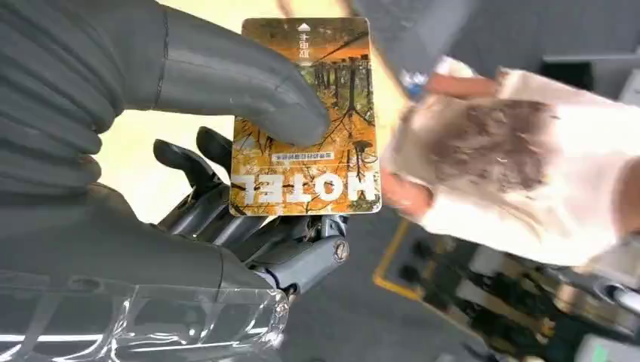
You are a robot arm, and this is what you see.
Estimate the camera's range to pixel (189, 139).
A. 22.6 centimetres
B. 12.9 centimetres
C. 69.3 centimetres
D. 39.6 centimetres
Answer: D
Based on this photo, what's the distance between pixel (129, 185) and pixel (592, 174)?
A. 19.9 centimetres
B. 10.0 centimetres
C. 39.6 centimetres
D. 78.9 centimetres
Answer: D
Would you say pixel (575, 206) or pixel (129, 185) is farther from the camera?
A. pixel (129, 185)
B. pixel (575, 206)
Answer: B
Depth of pixel (592, 174) from the viewer?
A. 89.1 centimetres
B. 62.9 centimetres
C. 44.3 centimetres
D. 126.3 centimetres
Answer: B
Depth reading at pixel (541, 166)?
A. 19.1 centimetres
B. 66.7 centimetres
C. 35.7 centimetres
Answer: B
I'd like the distance from the camera to pixel (565, 145).
A. 65.0 centimetres
B. 40.3 centimetres
Answer: A
What's the distance to pixel (604, 137) from the camera position?
A. 98.3 centimetres
B. 154.6 centimetres
C. 62.5 centimetres
Answer: C
